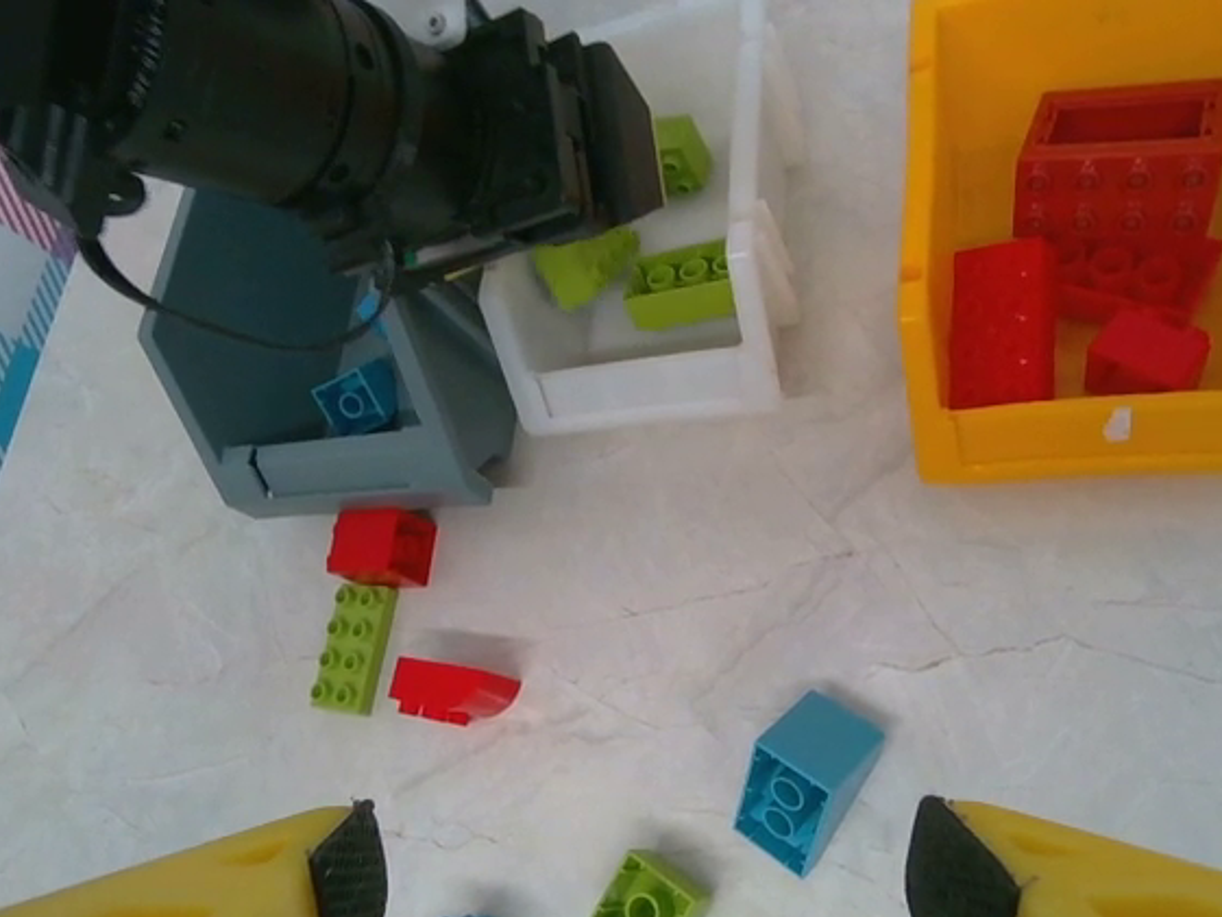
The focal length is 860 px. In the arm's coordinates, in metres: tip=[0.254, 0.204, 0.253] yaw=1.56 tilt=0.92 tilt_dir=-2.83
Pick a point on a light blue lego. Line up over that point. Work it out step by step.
Light blue lego: pixel (809, 776)
Spot straight below the gripper: (918, 870)
Gap right in the image ≈ -0.027 m
Gap up in the image ≈ 0.030 m
Image right, in the arm's axes = (cos(yaw), sin(yaw)) = (cos(1.56), sin(1.56)) = (0.011, 1.000)
Image up, in the arm's axes = (-sin(yaw), cos(yaw)) = (-1.000, 0.011)
Move = gap right * image right + gap up * image up = -0.027 * (0.011, 1.000) + 0.030 * (-1.000, 0.011) = (-0.030, -0.027) m
New position = tip + move = (0.254, 0.204) + (-0.030, -0.027) = (0.224, 0.177) m
Length of the move = sqrt((-0.030)^2 + (-0.027)^2) = 0.040 m
Lined up already (within 0.02 m)? 0.040 >= 0.02, so no
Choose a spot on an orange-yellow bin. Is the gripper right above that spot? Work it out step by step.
Orange-yellow bin: pixel (929, 327)
Spot straight below the gripper: (918, 870)
Gap right in the image ≈ 0.035 m
Gap up in the image ≈ 0.165 m
Image right, in the arm's axes = (cos(yaw), sin(yaw)) = (cos(1.56), sin(1.56)) = (0.011, 1.000)
Image up, in the arm's axes = (-sin(yaw), cos(yaw)) = (-1.000, 0.011)
Move = gap right * image right + gap up * image up = 0.035 * (0.011, 1.000) + 0.165 * (-1.000, 0.011) = (-0.165, 0.037) m
New position = tip + move = (0.254, 0.204) + (-0.165, 0.037) = (0.089, 0.241) m
Length of the move = sqrt((-0.165)^2 + 0.037^2) = 0.169 m
Lined up (within 0.02 m)? 0.169 >= 0.02, so no
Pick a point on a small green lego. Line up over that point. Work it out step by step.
Small green lego: pixel (645, 907)
Spot straight below the gripper: (918, 870)
Gap right in the image ≈ -0.098 m
Gap up in the image ≈ -0.011 m
Image right, in the arm's axes = (cos(yaw), sin(yaw)) = (cos(1.56), sin(1.56)) = (0.011, 1.000)
Image up, in the arm's axes = (-sin(yaw), cos(yaw)) = (-1.000, 0.011)
Move = gap right * image right + gap up * image up = -0.098 * (0.011, 1.000) + (-0.011) * (-1.000, 0.011) = (0.010, -0.098) m
New position = tip + move = (0.254, 0.204) + (0.010, -0.098) = (0.264, 0.106) m
Length of the move = sqrt(0.010^2 + (-0.098)^2) = 0.099 m
Lined up already (within 0.02 m)? 0.099 >= 0.02, so no
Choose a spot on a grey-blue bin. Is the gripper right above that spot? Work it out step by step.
Grey-blue bin: pixel (251, 306)
Spot straight below the gripper: (918, 870)
Gap right in the image ≈ -0.294 m
Gap up in the image ≈ 0.283 m
Image right, in the arm's axes = (cos(yaw), sin(yaw)) = (cos(1.56), sin(1.56)) = (0.011, 1.000)
Image up, in the arm's axes = (-sin(yaw), cos(yaw)) = (-1.000, 0.011)
Move = gap right * image right + gap up * image up = -0.294 * (0.011, 1.000) + 0.283 * (-1.000, 0.011) = (-0.286, -0.291) m
New position = tip + move = (0.254, 0.204) + (-0.286, -0.291) = (-0.032, -0.087) m
Length of the move = sqrt((-0.286)^2 + (-0.291)^2) = 0.408 m
Lined up (within 0.02 m)? 0.408 >= 0.02, so no
